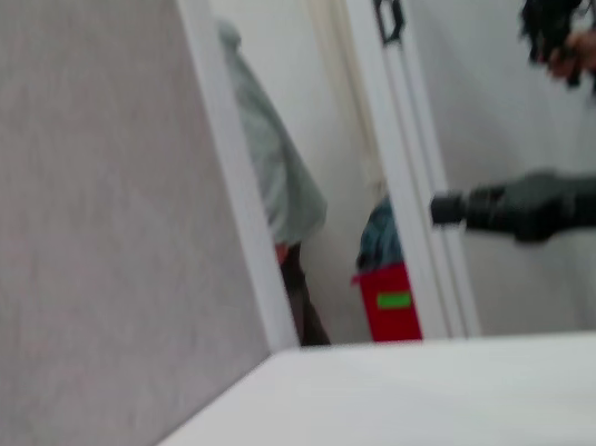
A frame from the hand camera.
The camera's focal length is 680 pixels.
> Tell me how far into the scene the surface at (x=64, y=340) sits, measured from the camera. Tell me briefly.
The camera is separated from the surface at (x=64, y=340) by 0.790 m.
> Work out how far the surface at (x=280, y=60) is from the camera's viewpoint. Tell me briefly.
The estimated depth of the surface at (x=280, y=60) from the camera is 2.695 m.
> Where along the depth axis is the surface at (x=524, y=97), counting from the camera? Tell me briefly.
The estimated depth of the surface at (x=524, y=97) from the camera is 1.926 m.
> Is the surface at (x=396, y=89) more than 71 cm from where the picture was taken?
yes
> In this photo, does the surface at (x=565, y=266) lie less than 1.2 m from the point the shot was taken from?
no
